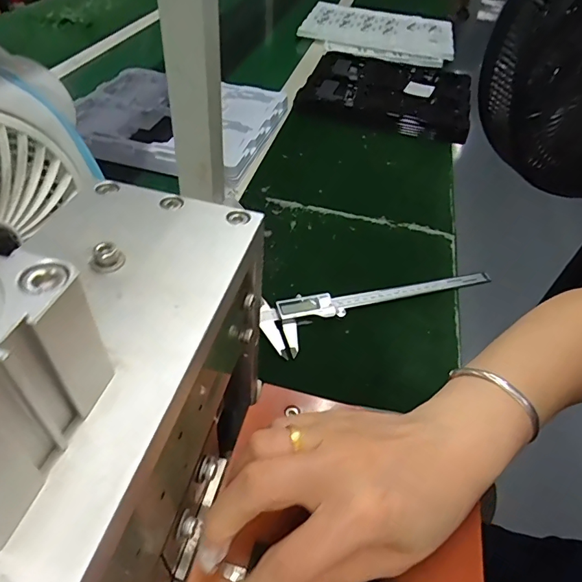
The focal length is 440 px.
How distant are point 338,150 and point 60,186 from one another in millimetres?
466

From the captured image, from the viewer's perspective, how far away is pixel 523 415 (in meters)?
0.242

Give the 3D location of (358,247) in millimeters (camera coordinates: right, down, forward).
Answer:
(84, -55, 551)

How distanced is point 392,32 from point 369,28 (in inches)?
2.36

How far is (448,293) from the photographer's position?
513 mm

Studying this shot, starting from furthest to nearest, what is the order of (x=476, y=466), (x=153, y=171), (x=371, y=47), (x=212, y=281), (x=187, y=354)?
1. (x=371, y=47)
2. (x=153, y=171)
3. (x=476, y=466)
4. (x=212, y=281)
5. (x=187, y=354)

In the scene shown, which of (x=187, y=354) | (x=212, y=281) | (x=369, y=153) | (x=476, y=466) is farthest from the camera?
(x=369, y=153)

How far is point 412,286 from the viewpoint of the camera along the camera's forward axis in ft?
1.670

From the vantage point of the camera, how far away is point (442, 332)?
47.9 centimetres

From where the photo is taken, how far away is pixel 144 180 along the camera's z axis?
0.639 metres

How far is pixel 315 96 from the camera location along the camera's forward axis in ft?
2.649

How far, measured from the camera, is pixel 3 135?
0.299 m

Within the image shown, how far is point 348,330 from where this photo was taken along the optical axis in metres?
0.464

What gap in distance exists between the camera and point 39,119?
323 mm

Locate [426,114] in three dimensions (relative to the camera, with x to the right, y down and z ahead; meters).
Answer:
(0.248, -0.324, 0.810)

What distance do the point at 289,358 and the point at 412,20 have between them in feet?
3.621

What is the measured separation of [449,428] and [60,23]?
1.227m

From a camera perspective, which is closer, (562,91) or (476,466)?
(476,466)

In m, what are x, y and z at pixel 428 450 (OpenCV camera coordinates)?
(0.068, 0.079, 0.219)

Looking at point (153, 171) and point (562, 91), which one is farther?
point (153, 171)

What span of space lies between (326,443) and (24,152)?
287mm

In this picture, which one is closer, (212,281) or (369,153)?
(212,281)

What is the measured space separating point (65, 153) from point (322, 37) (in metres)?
0.915
